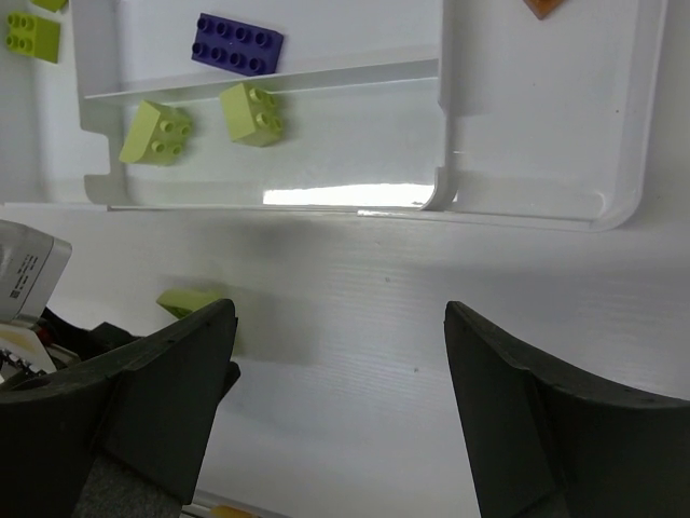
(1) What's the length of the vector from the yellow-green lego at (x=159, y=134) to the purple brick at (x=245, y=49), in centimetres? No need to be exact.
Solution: My estimate is 8 cm.
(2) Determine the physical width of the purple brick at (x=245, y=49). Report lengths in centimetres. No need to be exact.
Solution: Somewhere near 3 cm.
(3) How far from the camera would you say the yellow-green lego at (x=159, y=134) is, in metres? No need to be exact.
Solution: Looks like 0.29 m.
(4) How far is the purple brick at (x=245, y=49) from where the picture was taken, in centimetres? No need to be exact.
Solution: Estimated at 28 cm.
